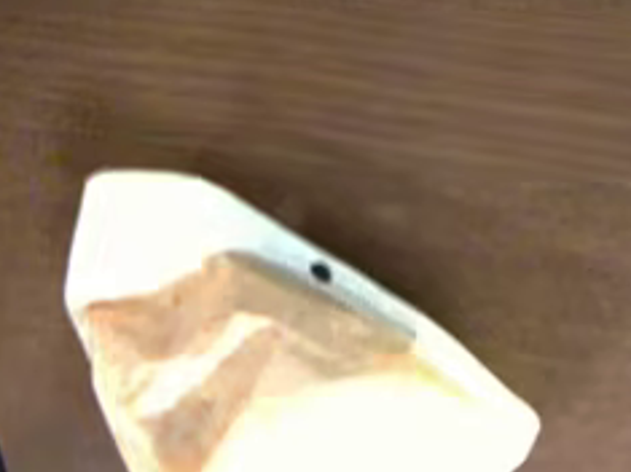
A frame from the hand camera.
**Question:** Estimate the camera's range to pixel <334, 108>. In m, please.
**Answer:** Estimated at 0.300 m.

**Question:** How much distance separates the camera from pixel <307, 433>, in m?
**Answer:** It's roughly 0.244 m from the lens.

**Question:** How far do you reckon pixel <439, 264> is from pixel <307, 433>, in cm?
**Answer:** I get 7.3 cm.

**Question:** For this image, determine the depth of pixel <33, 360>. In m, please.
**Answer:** About 0.321 m from the camera.

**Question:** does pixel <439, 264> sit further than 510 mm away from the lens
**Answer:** No.

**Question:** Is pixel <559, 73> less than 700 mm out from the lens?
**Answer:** Yes.

